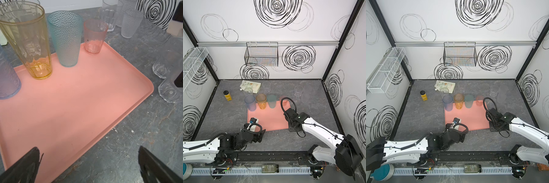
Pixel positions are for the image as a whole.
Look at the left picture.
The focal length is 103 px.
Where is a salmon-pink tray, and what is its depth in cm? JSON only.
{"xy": [70, 118], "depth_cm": 23.4}
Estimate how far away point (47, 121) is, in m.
0.225
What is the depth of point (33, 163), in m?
0.085
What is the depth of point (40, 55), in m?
0.218
